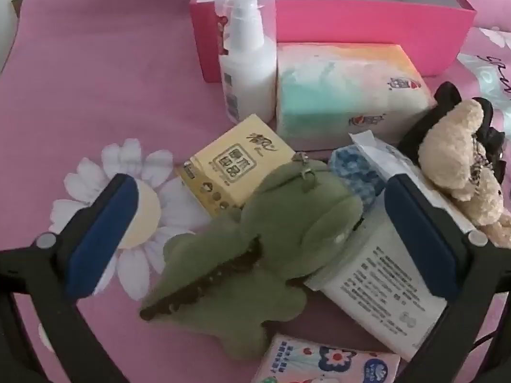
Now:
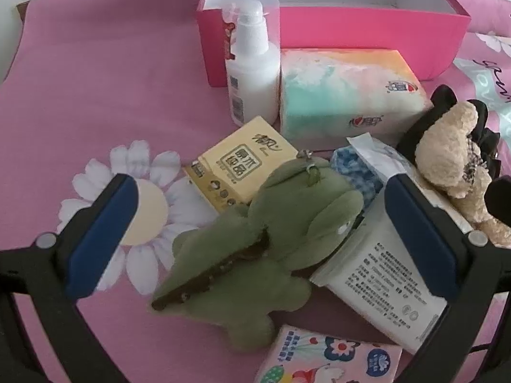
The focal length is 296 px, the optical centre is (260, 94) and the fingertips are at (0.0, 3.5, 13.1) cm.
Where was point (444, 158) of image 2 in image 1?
[450, 159]
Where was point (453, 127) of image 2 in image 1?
[459, 126]
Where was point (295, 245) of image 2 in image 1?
[289, 255]
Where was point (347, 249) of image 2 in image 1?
[345, 254]
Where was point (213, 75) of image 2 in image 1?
[207, 71]
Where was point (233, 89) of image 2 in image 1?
[227, 86]
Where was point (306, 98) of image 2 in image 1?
[304, 95]
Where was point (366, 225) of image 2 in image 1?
[365, 227]
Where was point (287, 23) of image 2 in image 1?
[285, 16]
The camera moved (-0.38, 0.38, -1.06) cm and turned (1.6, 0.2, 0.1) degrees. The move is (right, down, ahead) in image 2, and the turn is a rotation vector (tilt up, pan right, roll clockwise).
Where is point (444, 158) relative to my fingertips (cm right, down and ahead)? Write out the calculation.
Match in image 1: (450, 159)
Lens distortion: too large to triangulate
Estimated depth ~ 15.4 cm
Right of the camera ~ 11.4 cm
Down from the camera ~ 4.0 cm
Offset = (right, down, depth) - fingertips = (11.4, 4.0, 15.4) - (0.0, 3.5, 13.1) = (11.4, 0.5, 2.3) cm
Between the fingers? no
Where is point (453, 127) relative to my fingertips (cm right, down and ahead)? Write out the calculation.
Match in image 1: (459, 126)
Lens distortion: too large to triangulate
Estimated depth ~ 17.3 cm
Right of the camera ~ 13.5 cm
Down from the camera ~ 2.3 cm
Offset = (right, down, depth) - fingertips = (13.5, 2.3, 17.3) - (0.0, 3.5, 13.1) = (13.5, -1.2, 4.2) cm
Between the fingers? no
